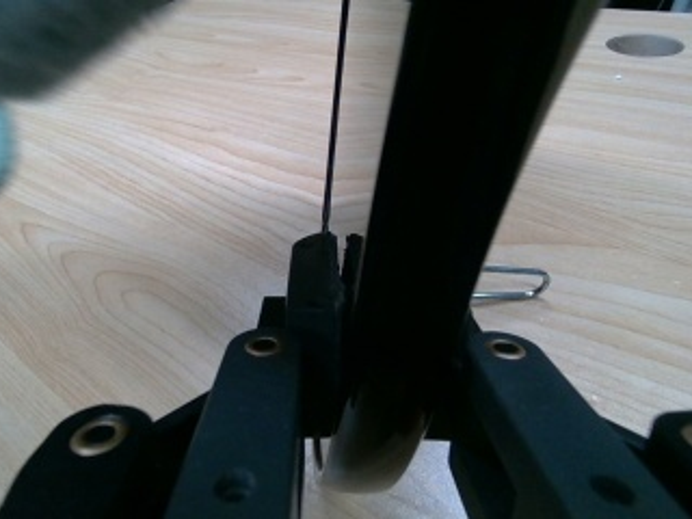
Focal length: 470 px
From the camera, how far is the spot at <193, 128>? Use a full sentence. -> The photo places the spot at <193, 128> at a depth of 317mm.
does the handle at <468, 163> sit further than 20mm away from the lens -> yes
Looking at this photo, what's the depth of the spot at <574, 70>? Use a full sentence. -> The scene depth at the spot at <574, 70> is 336mm.
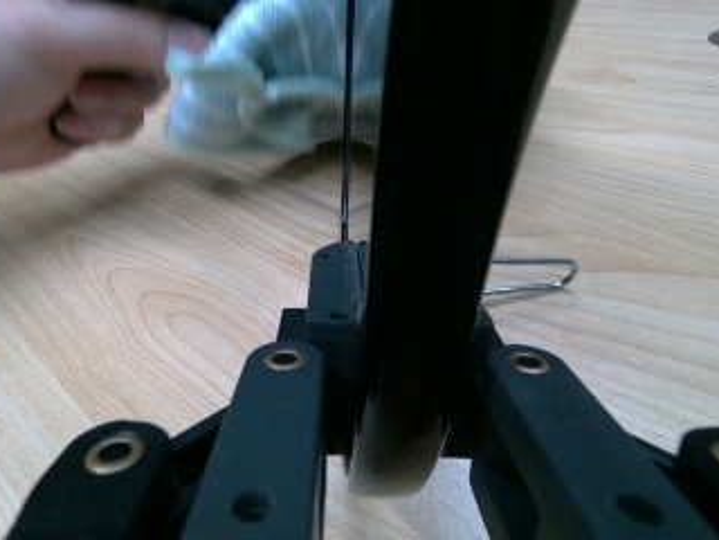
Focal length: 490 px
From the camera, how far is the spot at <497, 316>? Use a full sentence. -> The photo places the spot at <497, 316> at a depth of 178mm.
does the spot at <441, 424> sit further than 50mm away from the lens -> yes
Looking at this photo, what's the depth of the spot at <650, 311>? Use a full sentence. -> The scene depth at the spot at <650, 311> is 172mm.
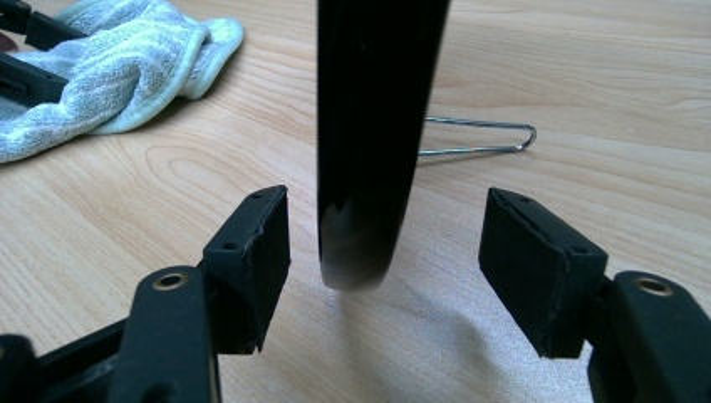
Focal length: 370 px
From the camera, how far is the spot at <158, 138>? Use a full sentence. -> The photo places the spot at <158, 138> at a depth of 205mm.
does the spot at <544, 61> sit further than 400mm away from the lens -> no
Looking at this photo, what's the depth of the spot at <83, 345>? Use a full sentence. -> The scene depth at the spot at <83, 345> is 61mm.
